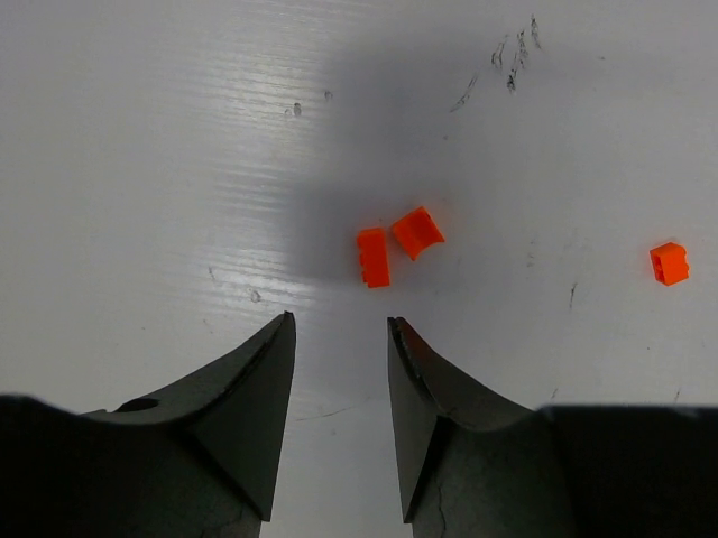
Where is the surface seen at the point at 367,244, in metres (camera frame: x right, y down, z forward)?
(0.004, -0.011, 0.183)

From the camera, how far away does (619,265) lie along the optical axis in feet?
0.64

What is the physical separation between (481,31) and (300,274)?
11.9cm

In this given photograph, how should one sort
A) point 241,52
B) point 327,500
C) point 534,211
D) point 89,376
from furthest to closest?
point 327,500
point 89,376
point 534,211
point 241,52

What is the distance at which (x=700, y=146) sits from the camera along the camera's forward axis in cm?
17.7

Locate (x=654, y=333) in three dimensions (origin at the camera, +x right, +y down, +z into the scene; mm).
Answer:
(141, 29, 206)

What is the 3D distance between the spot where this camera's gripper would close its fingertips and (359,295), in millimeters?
48

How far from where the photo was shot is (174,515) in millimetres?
61

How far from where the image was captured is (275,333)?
12.1 cm

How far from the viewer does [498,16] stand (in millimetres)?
159

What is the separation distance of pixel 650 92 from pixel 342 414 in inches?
7.58

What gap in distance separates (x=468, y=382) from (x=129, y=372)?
0.18m

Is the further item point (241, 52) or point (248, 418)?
point (241, 52)

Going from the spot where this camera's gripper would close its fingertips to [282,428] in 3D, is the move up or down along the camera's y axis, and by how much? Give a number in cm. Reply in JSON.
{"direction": "down", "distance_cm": 2.7}

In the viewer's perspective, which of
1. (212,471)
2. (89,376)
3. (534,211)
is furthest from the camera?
(89,376)

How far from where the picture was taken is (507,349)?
20.8cm

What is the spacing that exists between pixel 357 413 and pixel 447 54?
165mm

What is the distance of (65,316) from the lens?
197mm

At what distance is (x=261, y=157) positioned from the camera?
175 mm

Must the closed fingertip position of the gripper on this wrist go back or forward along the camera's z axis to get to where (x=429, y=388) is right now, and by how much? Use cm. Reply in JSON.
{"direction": "back", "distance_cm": 6.4}

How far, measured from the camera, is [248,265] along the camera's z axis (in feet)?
0.62

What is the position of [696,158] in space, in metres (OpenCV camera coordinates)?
(0.139, -0.047, 0.178)

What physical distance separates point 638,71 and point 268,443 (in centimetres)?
18.6

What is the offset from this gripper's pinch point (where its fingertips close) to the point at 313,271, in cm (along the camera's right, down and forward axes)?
(-1.3, -1.8, 4.2)

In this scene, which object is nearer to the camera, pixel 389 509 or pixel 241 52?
pixel 241 52

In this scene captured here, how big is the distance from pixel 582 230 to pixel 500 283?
4.1 centimetres

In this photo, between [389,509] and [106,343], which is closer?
[106,343]
